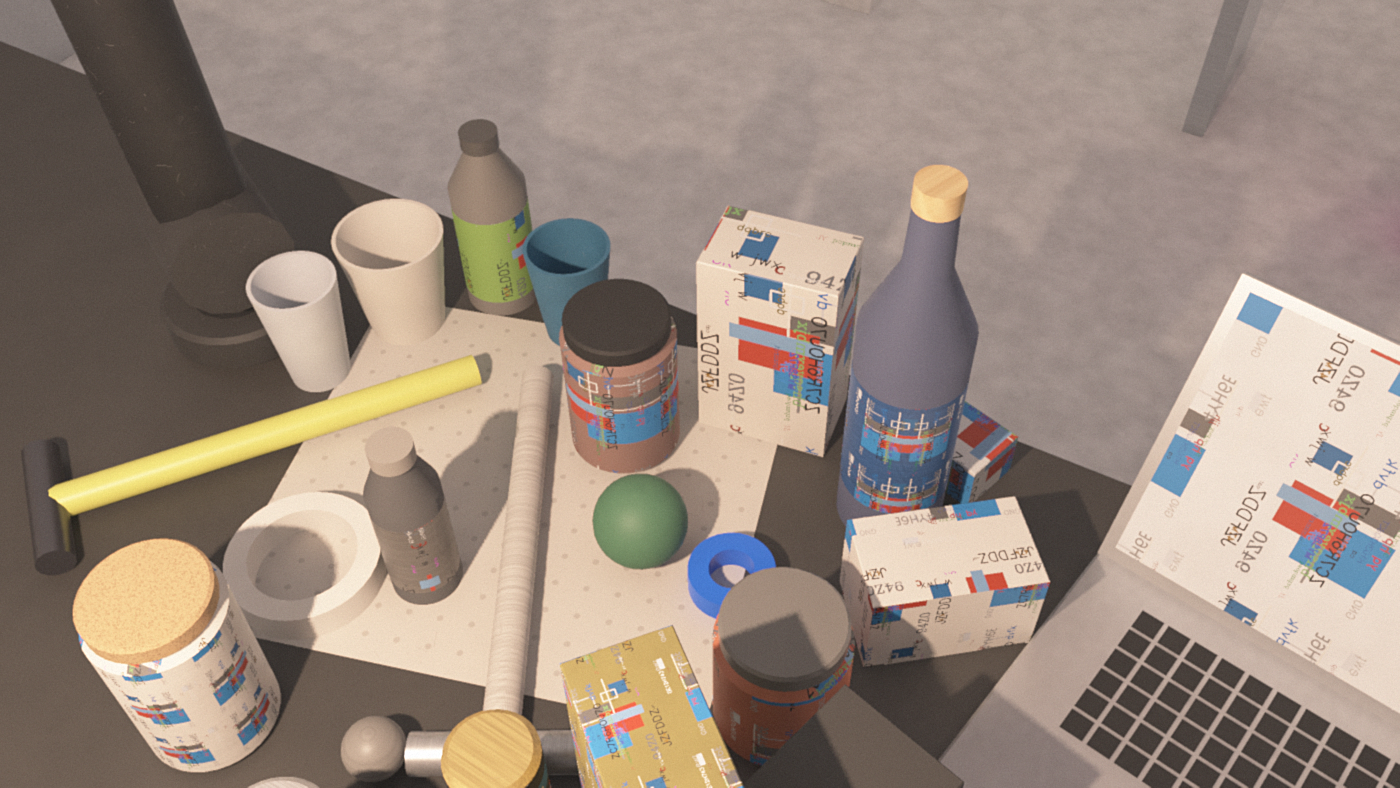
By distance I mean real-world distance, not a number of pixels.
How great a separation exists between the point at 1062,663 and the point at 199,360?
69.9 cm

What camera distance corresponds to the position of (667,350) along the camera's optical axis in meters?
0.901

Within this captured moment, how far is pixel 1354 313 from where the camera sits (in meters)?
2.327

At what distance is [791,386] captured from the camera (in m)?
0.937

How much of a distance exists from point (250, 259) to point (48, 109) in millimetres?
460

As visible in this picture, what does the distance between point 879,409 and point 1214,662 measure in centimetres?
27.8

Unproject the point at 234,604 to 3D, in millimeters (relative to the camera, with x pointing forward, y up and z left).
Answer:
(767, -124, 275)

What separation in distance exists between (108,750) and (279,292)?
0.358 meters

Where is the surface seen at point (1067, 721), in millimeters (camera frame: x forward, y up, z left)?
(821, -207, -232)

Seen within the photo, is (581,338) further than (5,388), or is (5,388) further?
(5,388)

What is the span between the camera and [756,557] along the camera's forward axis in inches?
35.40

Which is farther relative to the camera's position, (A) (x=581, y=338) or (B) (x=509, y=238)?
(B) (x=509, y=238)

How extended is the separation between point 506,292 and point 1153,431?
1.420 m

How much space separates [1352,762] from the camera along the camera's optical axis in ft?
2.630

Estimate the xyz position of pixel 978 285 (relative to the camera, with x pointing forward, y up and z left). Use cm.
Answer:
(238.6, 19.9, -51.2)

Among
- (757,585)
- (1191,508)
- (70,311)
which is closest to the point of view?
(757,585)

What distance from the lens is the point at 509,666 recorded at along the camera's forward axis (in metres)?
0.838

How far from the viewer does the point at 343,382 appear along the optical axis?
40.89 inches

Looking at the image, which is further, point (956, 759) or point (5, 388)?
point (5, 388)

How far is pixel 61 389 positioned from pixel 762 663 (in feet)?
2.100

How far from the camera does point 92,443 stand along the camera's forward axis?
3.279 ft

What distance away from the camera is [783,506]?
37.48 inches

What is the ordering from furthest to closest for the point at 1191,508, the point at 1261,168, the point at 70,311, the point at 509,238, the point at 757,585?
the point at 1261,168
the point at 70,311
the point at 509,238
the point at 1191,508
the point at 757,585
